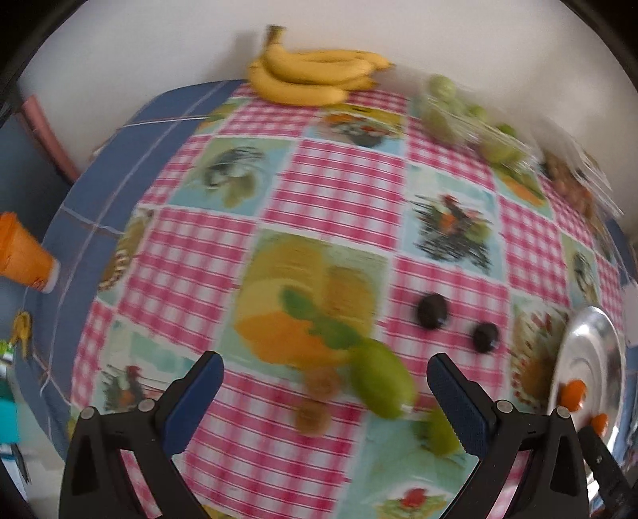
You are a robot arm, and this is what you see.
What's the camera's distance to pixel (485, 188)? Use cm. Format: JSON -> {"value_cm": 23.0}
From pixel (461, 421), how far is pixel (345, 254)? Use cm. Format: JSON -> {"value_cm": 15.1}
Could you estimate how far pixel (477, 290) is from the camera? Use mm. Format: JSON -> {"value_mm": 187}
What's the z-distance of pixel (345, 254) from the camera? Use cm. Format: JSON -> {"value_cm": 19.7}
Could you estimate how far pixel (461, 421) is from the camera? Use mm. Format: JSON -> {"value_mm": 70}
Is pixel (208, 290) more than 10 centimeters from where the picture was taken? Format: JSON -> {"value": true}
